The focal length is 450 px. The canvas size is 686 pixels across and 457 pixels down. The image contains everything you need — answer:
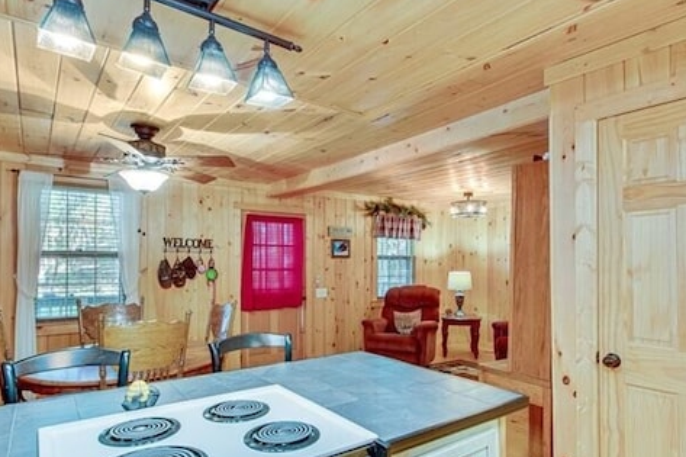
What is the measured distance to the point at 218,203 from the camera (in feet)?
16.4

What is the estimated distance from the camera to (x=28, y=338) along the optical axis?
3.87 m

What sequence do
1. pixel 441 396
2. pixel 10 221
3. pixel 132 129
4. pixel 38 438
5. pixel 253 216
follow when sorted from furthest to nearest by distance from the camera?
pixel 253 216 → pixel 10 221 → pixel 132 129 → pixel 441 396 → pixel 38 438

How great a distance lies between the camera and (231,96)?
2540 mm

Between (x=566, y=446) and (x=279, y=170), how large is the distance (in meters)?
3.36

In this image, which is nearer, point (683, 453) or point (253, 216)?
point (683, 453)

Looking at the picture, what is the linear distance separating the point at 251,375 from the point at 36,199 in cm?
320

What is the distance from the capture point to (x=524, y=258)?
2667mm

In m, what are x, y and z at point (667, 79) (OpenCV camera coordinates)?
(1.34, -0.61, 1.80)

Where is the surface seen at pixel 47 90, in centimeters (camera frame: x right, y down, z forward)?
(-157, -73, 251)

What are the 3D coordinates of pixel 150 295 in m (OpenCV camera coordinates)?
(-1.91, 0.67, 4.52)

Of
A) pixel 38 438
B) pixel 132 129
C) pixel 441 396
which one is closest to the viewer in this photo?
pixel 38 438

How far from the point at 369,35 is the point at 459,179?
322cm

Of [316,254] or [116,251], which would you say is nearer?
[116,251]

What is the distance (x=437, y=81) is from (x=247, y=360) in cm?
391

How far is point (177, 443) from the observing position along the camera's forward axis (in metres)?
1.19

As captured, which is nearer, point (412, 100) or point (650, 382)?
point (650, 382)

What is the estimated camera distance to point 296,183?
15.7ft

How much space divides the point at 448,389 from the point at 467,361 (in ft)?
15.3

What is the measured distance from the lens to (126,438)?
1.22 meters

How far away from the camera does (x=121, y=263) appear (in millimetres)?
4331

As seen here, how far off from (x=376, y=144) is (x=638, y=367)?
7.75 feet

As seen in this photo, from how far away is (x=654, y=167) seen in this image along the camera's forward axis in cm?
185
